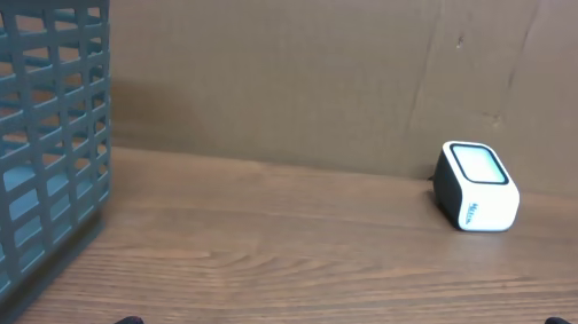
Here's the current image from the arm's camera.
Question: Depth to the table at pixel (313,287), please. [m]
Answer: Close to 0.373 m.

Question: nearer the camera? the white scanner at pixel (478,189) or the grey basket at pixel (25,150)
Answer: Going with the grey basket.

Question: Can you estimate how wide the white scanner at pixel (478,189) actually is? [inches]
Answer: Around 4.7 in across.

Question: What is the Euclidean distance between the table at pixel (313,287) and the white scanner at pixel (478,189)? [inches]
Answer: That's roughly 10.4 in.

